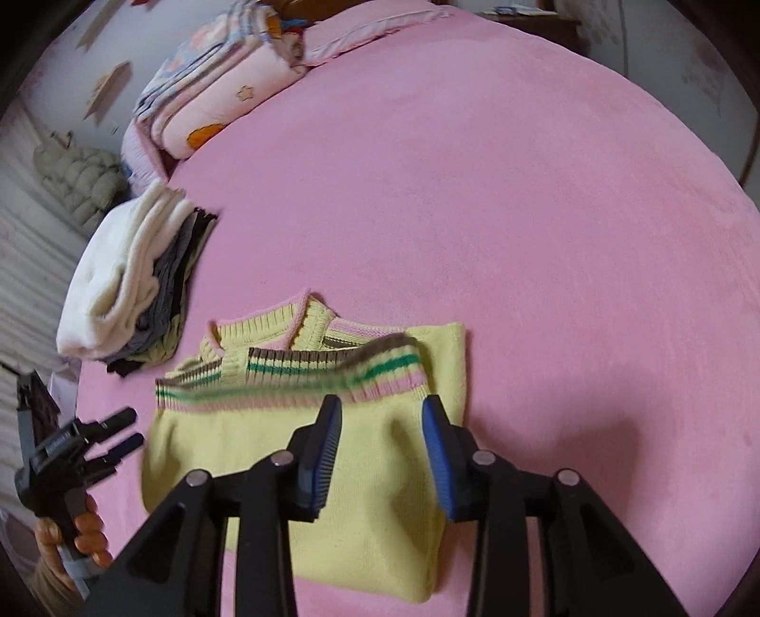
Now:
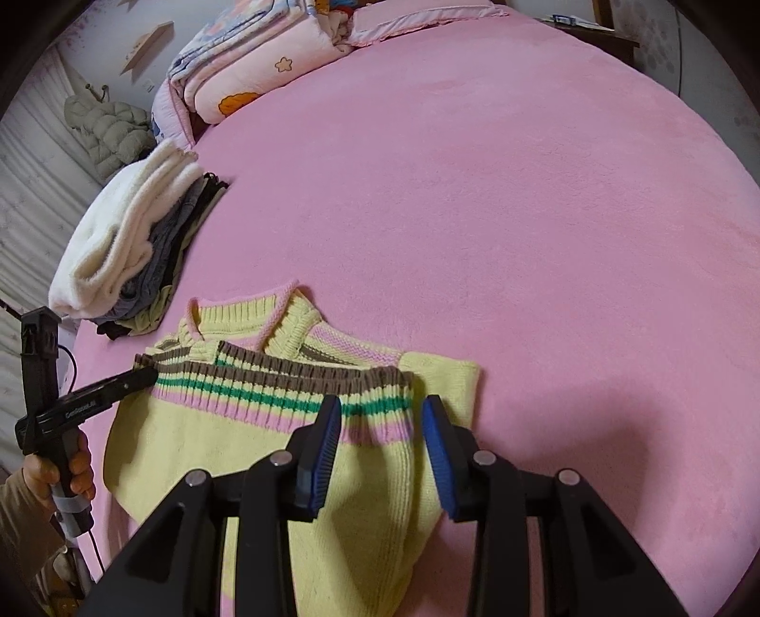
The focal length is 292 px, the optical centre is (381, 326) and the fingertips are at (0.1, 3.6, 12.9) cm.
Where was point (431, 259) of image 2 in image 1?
[416, 254]
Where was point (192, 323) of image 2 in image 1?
[214, 341]
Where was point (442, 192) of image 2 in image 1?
[418, 196]
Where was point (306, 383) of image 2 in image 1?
[332, 367]
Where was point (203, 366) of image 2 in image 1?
[237, 372]
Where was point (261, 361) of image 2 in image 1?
[291, 357]
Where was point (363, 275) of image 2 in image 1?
[363, 274]
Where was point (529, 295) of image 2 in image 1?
[498, 269]
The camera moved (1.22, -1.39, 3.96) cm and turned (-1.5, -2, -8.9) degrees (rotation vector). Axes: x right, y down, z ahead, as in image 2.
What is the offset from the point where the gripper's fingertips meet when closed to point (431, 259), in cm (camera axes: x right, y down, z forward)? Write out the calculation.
In image 1: (416, 254)
Lens distortion: small
With the camera's turn undone = (416, 254) rotated by (1.5, 2, 8.9) degrees = (438, 253)
Shift in x = 438 - 431 = 7 px, too small to triangulate
Estimated depth ≈ 16.8 cm
Right of the camera = (x - centre x) × depth / focal length = (431 - 381) × 16.8 / 292 = 2.9 cm
Down from the camera = (y - centre y) × depth / focal length = (259 - 326) × 16.8 / 292 = -3.9 cm
Offset = (right, down, depth) - fingertips = (2.9, -3.9, 16.8) - (0.1, 3.6, 12.9) = (2.8, -7.5, 3.9) cm
Between the fingers? no
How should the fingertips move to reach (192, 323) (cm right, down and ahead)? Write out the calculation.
In image 1: (214, 341)
Lens distortion: too large to triangulate
Estimated depth ≈ 22.0 cm
Right of the camera ≈ -16.8 cm
Down from the camera ≈ -0.3 cm
Offset = (right, down, depth) - fingertips = (-16.8, -0.3, 22.0) - (0.1, 3.6, 12.9) = (-16.9, -3.9, 9.1) cm
Between the fingers? no
